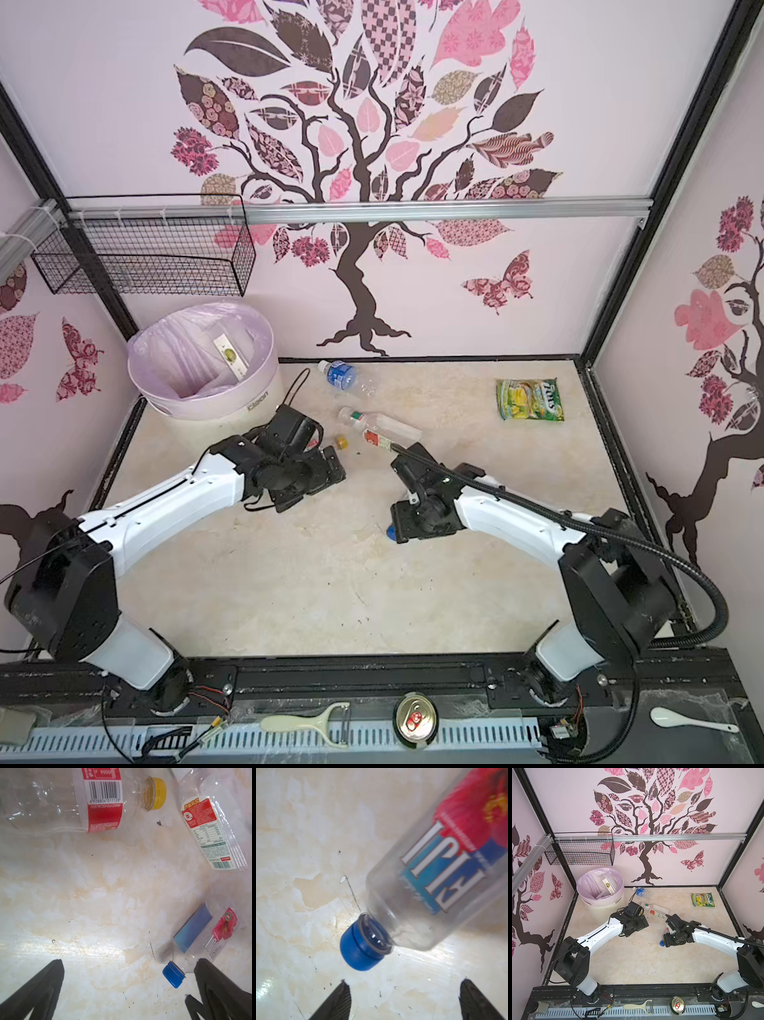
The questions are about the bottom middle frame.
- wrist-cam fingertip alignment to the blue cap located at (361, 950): Left: 0.025 metres, up: 0.008 metres
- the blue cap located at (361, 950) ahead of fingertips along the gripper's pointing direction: 0.020 metres
